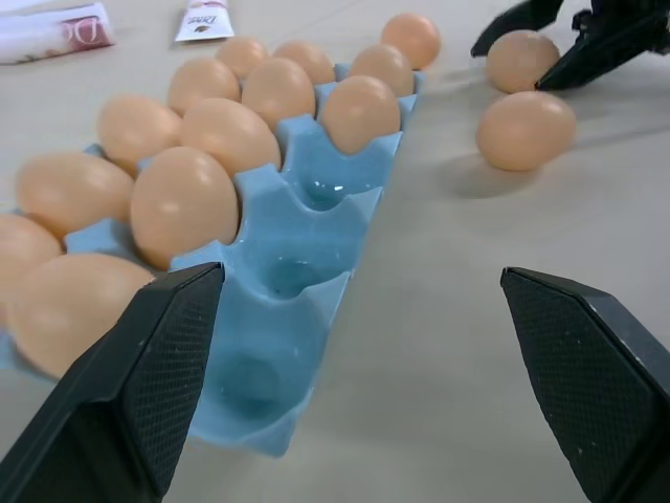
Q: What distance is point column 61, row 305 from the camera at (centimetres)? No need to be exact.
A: Close to 12 cm.
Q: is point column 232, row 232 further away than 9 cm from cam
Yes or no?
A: yes
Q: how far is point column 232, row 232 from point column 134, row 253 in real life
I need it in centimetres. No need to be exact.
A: Roughly 4 cm.
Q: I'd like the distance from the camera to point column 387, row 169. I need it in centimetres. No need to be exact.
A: 20 cm, roughly.
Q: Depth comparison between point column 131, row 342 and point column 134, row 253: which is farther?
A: Point column 134, row 253 is further.
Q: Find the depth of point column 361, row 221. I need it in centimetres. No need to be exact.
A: About 17 cm from the camera.
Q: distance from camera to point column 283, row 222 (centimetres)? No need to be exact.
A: Roughly 17 cm from the viewpoint.
